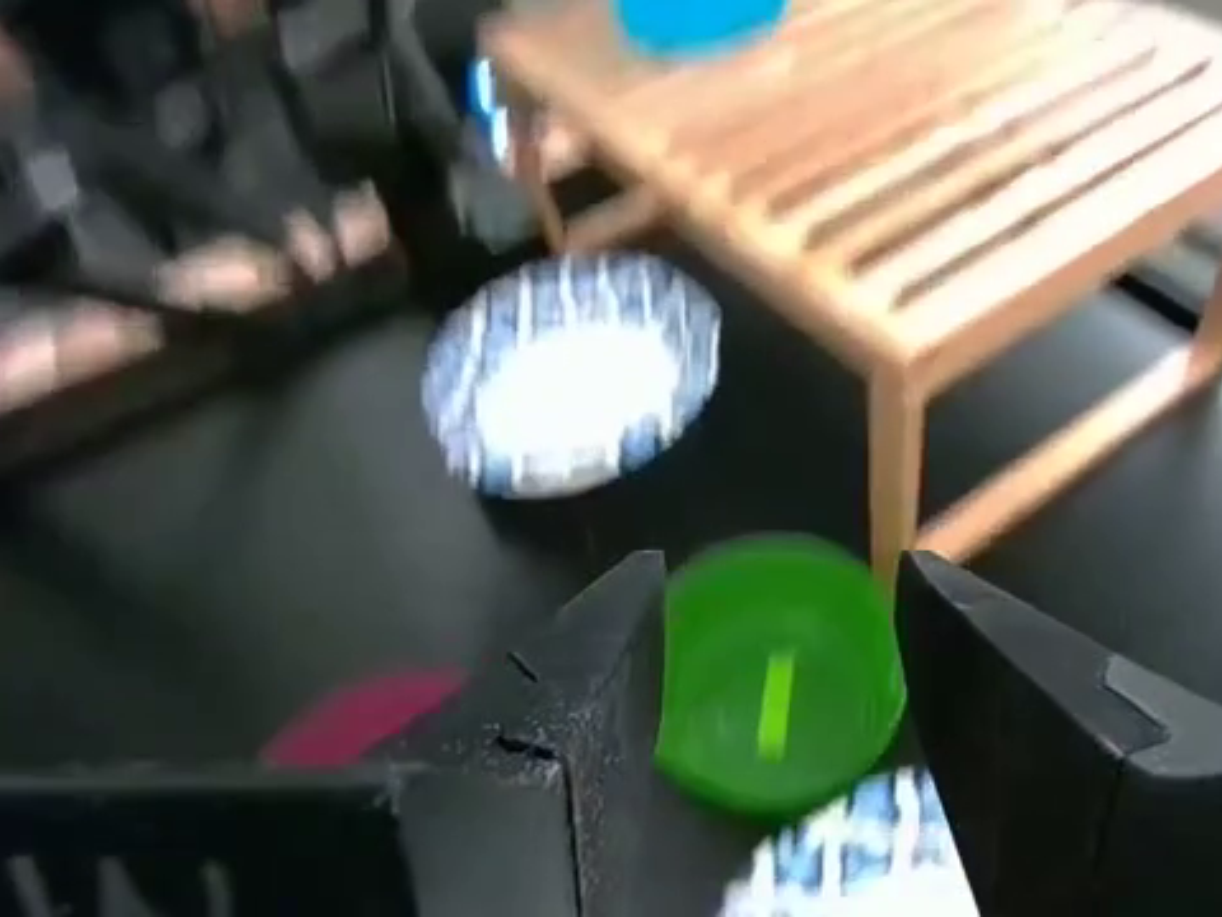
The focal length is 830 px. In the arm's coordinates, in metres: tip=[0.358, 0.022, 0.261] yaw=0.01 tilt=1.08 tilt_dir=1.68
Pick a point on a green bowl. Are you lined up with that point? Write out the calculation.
Green bowl: pixel (777, 668)
Where the gripper would land if lowered straight down: below the picture
Error right in the picture ≈ -0.032 m
Error up in the picture ≈ 0.124 m
Picture right, in the arm's axes = (cos(yaw), sin(yaw)) = (cos(0.01), sin(0.01)) = (1.000, 0.010)
Picture up, in the arm's axes = (-sin(yaw), cos(yaw)) = (-0.010, 1.000)
Move = error right × picture right + error up × picture up = -0.032 × (1.000, 0.010) + 0.124 × (-0.010, 1.000) = (-0.033, 0.124) m
Target = tip + move = (0.358, 0.022) + (-0.033, 0.124) = (0.325, 0.146) m
Length of the move = √((-0.033)² + 0.124²) = 0.128 m
Lined up (within 0.02 m)? 0.128 ≥ 0.02, so no
